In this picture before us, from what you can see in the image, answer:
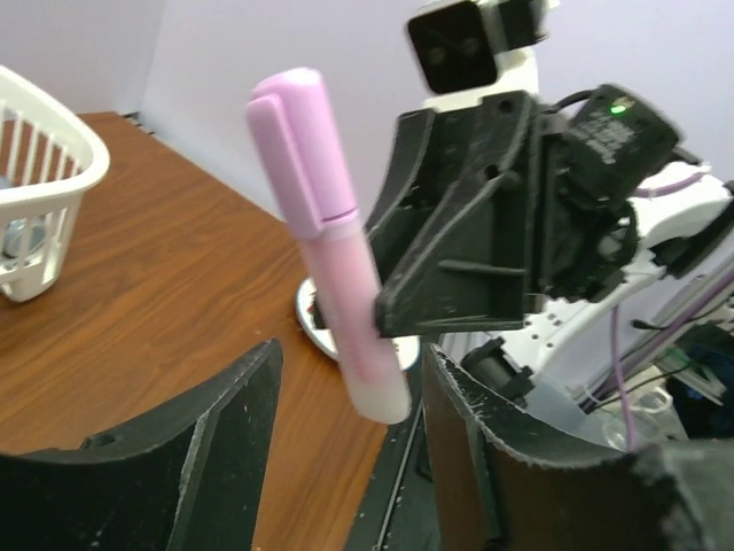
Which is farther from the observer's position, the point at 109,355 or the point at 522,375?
the point at 522,375

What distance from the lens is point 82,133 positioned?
43.8 centimetres

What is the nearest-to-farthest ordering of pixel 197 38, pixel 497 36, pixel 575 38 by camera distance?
pixel 497 36 → pixel 575 38 → pixel 197 38

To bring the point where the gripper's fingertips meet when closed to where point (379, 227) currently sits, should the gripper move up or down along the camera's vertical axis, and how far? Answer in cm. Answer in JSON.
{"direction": "up", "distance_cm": 4.5}

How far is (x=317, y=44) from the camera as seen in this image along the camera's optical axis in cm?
74.4

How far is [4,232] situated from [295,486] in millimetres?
338

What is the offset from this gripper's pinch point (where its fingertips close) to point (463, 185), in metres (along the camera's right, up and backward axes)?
(0.043, 0.061, -0.028)

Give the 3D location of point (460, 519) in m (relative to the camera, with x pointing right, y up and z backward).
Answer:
(0.015, -0.042, -0.078)

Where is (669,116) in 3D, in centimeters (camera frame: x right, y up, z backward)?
(42.0, 23.2, -63.0)

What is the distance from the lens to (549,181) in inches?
7.75

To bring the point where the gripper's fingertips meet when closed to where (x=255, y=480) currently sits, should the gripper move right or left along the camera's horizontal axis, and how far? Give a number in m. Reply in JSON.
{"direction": "left", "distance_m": 0.022}

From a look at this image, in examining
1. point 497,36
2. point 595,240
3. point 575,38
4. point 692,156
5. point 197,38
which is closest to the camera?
point 497,36

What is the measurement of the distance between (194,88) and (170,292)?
48.7 centimetres

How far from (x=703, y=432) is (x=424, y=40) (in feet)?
4.79

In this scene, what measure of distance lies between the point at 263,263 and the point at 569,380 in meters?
0.61

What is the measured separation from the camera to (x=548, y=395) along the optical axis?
2.633 ft

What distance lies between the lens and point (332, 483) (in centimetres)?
46.6

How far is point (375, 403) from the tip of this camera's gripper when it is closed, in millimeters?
21

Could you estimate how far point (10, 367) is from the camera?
1.293 ft

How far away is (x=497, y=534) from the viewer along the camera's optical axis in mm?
61

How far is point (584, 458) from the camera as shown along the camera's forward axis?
59 millimetres

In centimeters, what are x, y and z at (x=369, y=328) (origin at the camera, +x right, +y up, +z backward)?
(-0.1, -1.6, -14.3)

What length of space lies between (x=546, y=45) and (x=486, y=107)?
1.831 ft

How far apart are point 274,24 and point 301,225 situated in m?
0.77

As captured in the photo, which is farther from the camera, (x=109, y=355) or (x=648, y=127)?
(x=109, y=355)

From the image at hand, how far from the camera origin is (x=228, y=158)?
885mm
